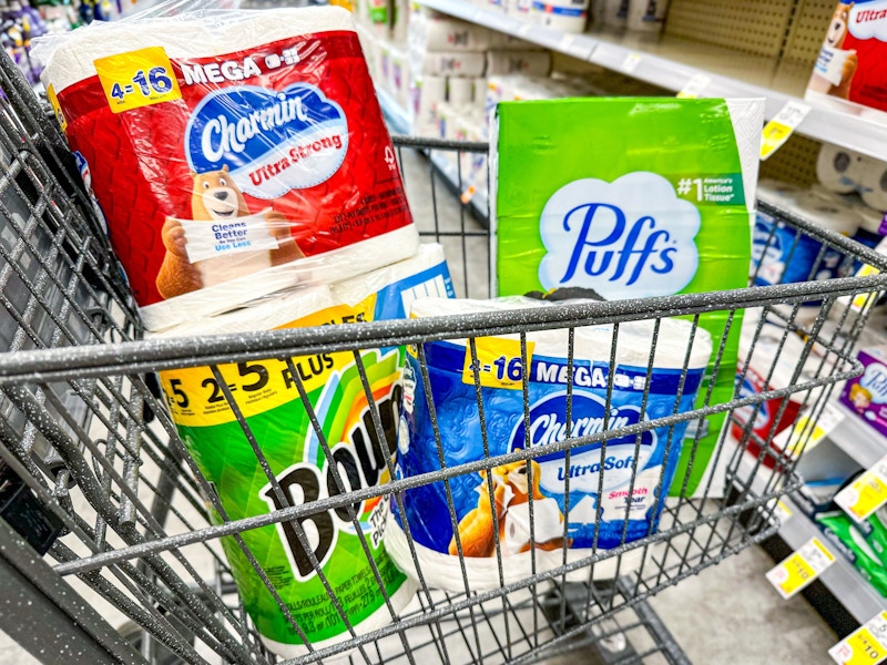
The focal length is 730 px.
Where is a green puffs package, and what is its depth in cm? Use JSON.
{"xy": [631, 211], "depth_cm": 63.5}
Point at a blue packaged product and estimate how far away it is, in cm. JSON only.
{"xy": [550, 478], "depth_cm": 55.3}
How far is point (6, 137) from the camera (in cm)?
48.1
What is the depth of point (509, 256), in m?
0.64
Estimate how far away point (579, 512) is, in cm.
57.4
